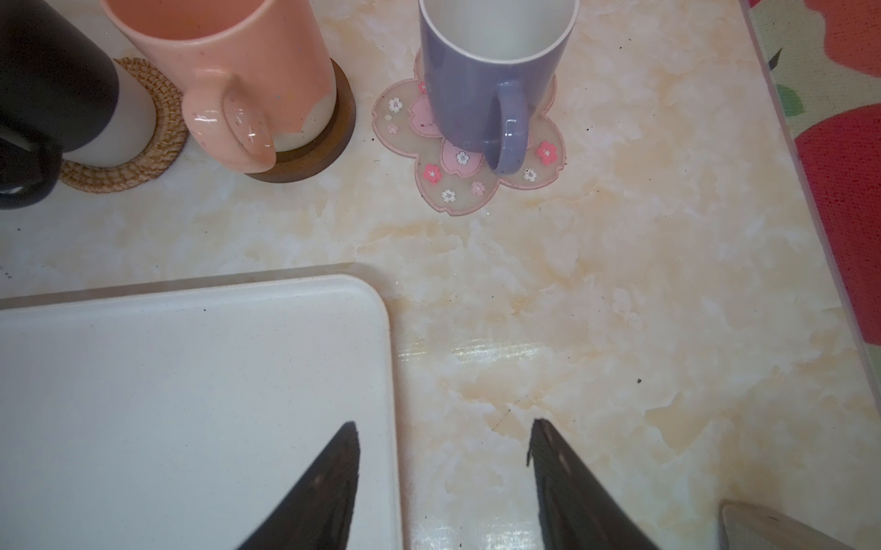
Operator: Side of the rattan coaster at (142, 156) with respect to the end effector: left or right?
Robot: Easy: left.
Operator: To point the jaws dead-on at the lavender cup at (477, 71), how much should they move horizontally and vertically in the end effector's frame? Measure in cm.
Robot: In the gripper's own frame, pointing the fingers straight at the lavender cup at (477, 71) calls for a shift of 1.7 cm right and 10.1 cm up.
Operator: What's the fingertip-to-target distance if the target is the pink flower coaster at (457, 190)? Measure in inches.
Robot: Close to 6.9 in.
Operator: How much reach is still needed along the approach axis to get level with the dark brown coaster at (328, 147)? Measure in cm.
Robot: 18.0 cm more.
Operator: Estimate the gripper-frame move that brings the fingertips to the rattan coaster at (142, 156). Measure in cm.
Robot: You'd move 22.7 cm left, 5.3 cm up and 17.6 cm forward.
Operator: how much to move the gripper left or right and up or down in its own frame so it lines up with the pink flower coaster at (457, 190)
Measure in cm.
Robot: Move 1.0 cm right and 3.1 cm up.
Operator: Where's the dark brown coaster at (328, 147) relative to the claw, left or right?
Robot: Left for the dark brown coaster at (328, 147).
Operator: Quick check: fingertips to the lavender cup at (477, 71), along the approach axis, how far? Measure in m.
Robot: Approx. 0.123 m.
